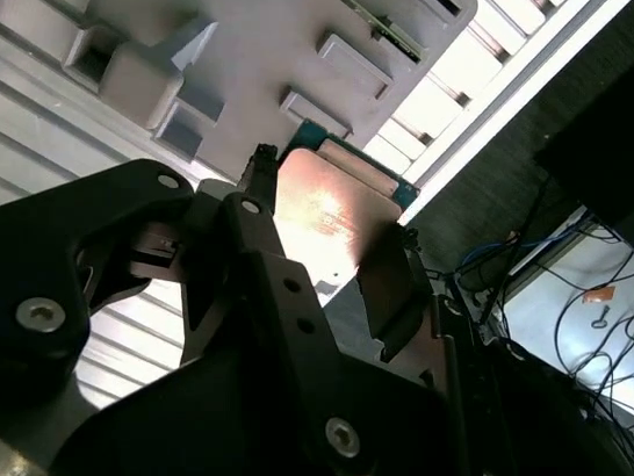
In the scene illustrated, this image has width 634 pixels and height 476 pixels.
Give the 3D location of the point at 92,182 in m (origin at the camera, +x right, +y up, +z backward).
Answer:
(-0.045, 0.011, -0.091)

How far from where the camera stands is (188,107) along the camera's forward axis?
30.5cm

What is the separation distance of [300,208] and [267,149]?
0.021 metres

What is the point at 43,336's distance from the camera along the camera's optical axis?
0.195ft

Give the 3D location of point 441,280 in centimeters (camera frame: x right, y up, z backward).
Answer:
(36.9, -12.6, -138.5)

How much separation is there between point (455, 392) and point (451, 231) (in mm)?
1382

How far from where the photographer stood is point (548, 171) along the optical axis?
1220mm

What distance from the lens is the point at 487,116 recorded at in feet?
1.198

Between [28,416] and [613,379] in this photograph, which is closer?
[28,416]

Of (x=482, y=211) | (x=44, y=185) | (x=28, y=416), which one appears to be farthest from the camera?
(x=482, y=211)

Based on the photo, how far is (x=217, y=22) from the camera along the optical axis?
313 mm

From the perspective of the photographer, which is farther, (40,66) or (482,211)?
(482,211)

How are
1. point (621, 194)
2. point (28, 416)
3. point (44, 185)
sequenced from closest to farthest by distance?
point (28, 416) → point (44, 185) → point (621, 194)

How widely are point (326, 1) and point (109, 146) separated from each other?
0.659 feet

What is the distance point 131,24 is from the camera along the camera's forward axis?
0.312m

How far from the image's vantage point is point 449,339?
0.102 m

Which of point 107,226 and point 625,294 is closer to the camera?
point 107,226

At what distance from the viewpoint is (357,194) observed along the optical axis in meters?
0.145

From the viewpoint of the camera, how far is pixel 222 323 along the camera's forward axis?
0.089 metres

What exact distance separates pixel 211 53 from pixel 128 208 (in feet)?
0.880

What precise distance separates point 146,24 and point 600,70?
47.59 inches

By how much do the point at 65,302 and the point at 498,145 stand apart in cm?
133.5

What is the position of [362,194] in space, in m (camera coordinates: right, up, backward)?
(0.014, 0.014, -0.145)
